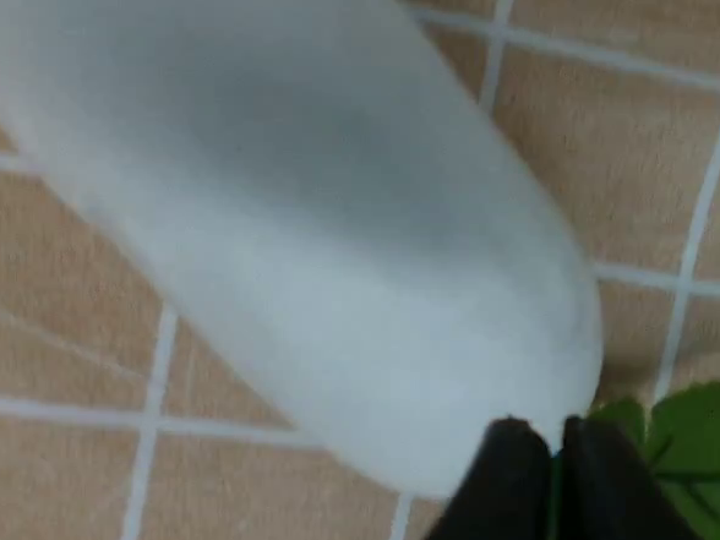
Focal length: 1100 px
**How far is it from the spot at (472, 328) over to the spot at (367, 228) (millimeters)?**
I'd say 24mm.

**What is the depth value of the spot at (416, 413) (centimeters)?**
Estimated at 18.3cm.

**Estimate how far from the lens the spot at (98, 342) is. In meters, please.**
The camera is 0.203m from the spot at (98, 342).

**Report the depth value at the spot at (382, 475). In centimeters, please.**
It's about 19.4cm away.

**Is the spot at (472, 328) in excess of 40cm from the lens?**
no

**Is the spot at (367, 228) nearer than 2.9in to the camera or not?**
no

